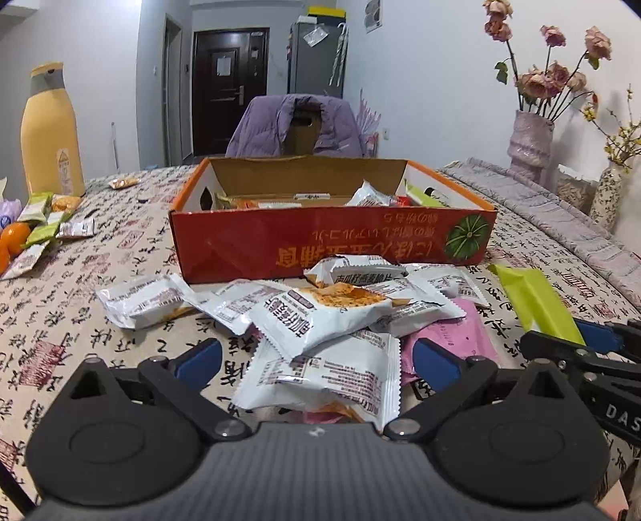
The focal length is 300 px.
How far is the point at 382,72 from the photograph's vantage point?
5.922ft

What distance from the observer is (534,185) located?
0.63m

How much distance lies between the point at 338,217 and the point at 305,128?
1.09 m

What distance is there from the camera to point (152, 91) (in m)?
2.36

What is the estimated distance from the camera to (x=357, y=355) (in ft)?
0.45

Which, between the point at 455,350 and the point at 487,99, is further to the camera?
the point at 487,99

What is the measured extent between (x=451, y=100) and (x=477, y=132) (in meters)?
0.26

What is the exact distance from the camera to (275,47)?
12.014 ft

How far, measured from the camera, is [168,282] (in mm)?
237

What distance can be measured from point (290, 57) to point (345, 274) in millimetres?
3185

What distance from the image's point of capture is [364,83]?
216.1 centimetres

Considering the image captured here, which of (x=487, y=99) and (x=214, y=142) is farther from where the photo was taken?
(x=214, y=142)

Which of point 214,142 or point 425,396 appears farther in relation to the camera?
point 214,142

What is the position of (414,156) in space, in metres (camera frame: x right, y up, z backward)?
(0.548, 0.636, -1.572)

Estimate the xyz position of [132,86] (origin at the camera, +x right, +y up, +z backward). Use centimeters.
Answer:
(-162.9, 158.6, -189.9)

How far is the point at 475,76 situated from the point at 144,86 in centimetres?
274.8

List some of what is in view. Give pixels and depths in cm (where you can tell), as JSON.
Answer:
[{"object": "orange cardboard box", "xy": [257, 245], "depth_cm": 24.7}, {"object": "pink packet", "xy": [453, 333], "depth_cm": 19.2}, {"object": "purple jacket", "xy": [262, 129], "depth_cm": 113.9}, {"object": "yellow bottle", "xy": [50, 132]}]

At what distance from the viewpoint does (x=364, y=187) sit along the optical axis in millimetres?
327
